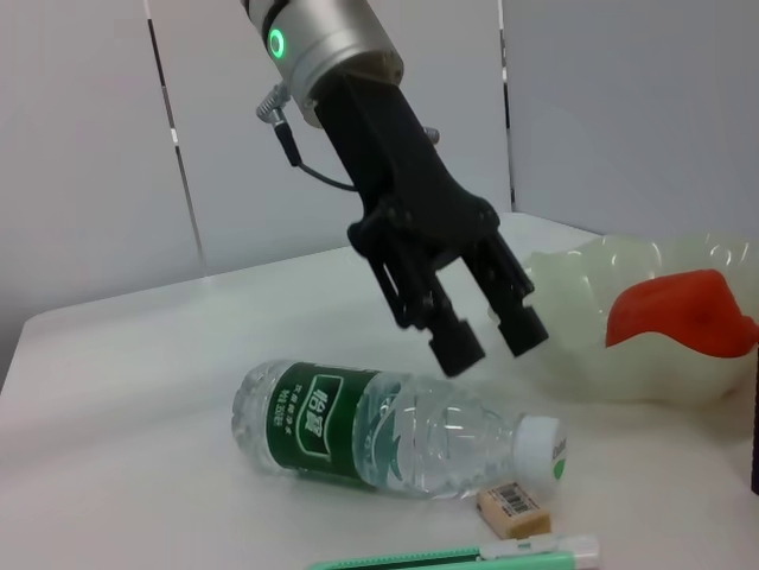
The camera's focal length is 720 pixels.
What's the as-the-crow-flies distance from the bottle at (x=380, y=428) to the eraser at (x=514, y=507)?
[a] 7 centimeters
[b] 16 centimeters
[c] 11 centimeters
a

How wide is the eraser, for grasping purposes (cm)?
3 centimeters.

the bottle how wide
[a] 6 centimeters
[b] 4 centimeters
a

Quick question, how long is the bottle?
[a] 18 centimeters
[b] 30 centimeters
a

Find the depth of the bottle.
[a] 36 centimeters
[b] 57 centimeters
a

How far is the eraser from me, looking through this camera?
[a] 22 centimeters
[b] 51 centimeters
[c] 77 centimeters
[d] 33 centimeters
d

